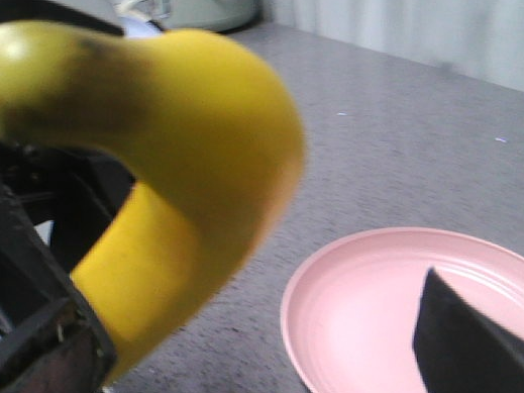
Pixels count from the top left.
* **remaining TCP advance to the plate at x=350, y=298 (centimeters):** 23.9
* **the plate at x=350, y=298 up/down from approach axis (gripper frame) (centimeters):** down: 14.3
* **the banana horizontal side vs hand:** left
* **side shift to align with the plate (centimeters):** right: 8.3
